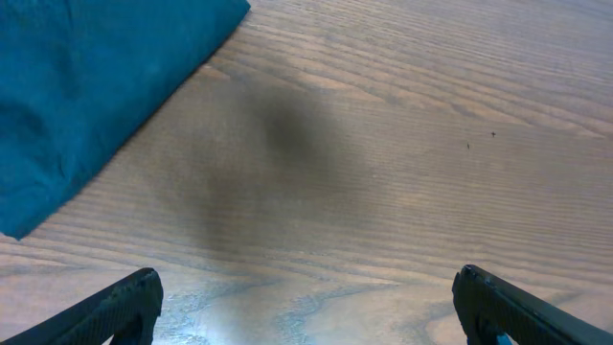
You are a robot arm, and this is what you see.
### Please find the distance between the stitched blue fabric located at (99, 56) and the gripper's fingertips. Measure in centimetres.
Approx. 25.7 centimetres

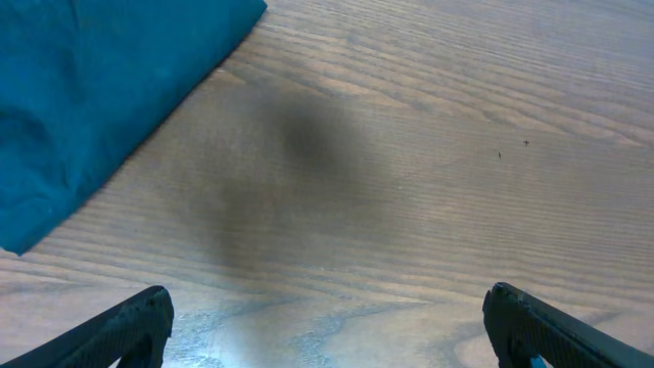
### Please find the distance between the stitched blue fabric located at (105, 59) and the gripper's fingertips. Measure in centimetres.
Approx. 25.6 centimetres

